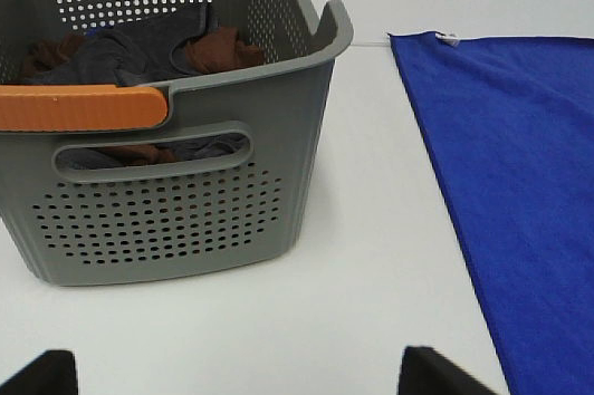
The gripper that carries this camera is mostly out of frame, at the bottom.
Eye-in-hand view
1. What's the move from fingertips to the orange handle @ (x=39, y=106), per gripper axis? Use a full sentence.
In the end effector's own frame, reaching the orange handle @ (x=39, y=106) takes a move of 10.1 cm to the left, 3.6 cm up and 19.8 cm forward.
